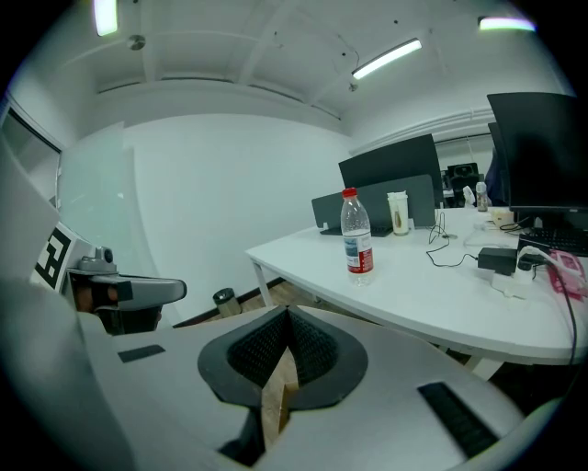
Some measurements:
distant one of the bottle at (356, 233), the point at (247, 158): point at (247, 158)
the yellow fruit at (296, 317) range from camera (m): not found
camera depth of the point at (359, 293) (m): 0.29
